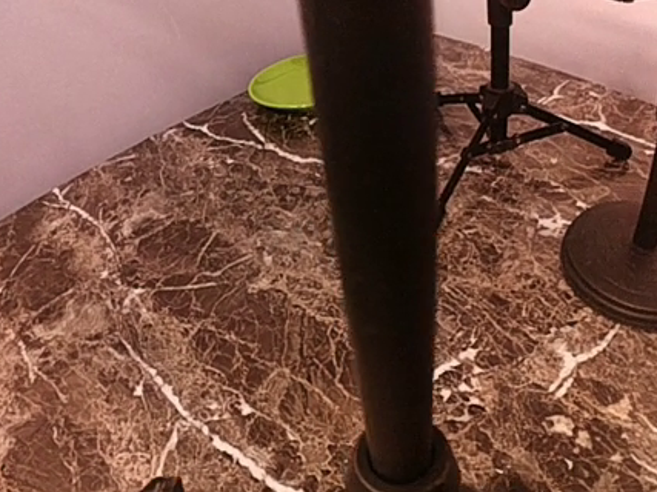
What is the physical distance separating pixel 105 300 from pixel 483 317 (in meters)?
0.263

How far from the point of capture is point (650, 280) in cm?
27.6

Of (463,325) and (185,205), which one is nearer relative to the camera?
(463,325)

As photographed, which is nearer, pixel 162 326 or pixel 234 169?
pixel 162 326

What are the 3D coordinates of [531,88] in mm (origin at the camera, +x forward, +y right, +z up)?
(512, 215, 166)

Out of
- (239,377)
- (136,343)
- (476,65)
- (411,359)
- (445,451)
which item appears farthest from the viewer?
(476,65)

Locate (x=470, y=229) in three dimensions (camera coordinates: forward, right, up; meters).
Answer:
(0.362, 0.099, 0.011)

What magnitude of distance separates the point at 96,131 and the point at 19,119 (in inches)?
3.66

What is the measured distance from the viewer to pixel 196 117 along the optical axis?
56.7 cm

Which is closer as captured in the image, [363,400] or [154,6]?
[363,400]

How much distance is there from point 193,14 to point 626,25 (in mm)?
488

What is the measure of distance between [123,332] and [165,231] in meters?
0.107

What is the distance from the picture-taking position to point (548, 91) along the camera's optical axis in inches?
19.80

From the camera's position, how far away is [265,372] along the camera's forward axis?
29.7cm

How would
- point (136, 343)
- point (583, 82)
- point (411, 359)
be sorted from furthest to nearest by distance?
point (583, 82) → point (136, 343) → point (411, 359)

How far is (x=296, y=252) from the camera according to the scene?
0.372 meters

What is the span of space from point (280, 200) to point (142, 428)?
213 mm

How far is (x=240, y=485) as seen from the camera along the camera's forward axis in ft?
0.803

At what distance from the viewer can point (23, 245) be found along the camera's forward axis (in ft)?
1.428

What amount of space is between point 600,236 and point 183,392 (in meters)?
0.280

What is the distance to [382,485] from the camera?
92mm

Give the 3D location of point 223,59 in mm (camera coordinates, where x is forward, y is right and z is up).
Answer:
(615, -129, 230)

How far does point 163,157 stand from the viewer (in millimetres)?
510
